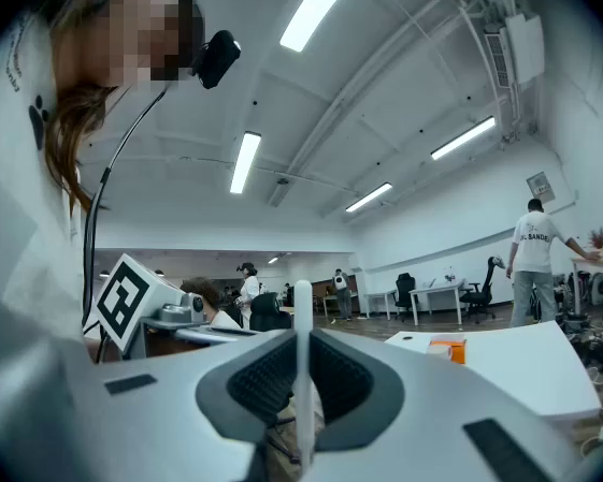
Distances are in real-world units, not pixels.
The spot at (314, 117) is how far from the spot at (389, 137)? 1.423 m
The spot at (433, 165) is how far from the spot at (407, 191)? 0.881 m
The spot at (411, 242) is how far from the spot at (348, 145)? 2.877 m
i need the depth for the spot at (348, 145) 2.678 m
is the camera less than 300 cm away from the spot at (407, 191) no
